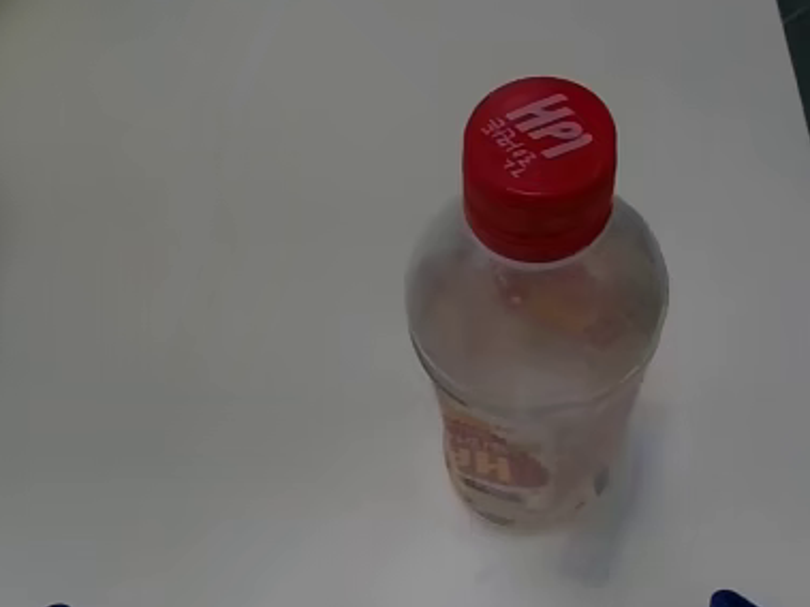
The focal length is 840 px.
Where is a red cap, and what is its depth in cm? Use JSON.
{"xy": [533, 159], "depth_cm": 15.9}
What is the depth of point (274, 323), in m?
0.393
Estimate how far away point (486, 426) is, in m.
0.232
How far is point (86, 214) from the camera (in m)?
0.431
